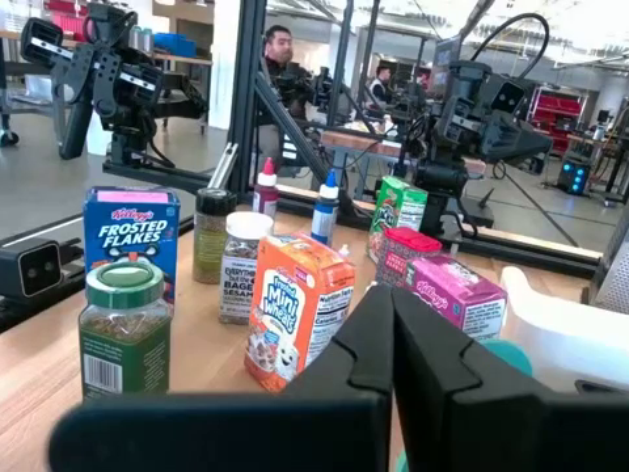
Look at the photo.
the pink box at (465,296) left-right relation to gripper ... right
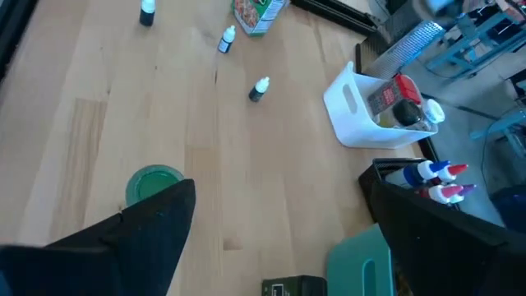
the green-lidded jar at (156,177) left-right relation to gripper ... left
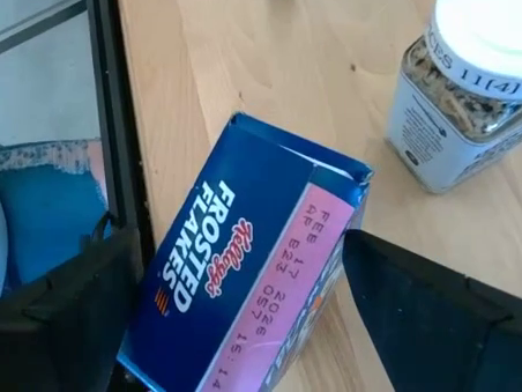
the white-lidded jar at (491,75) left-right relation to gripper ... right
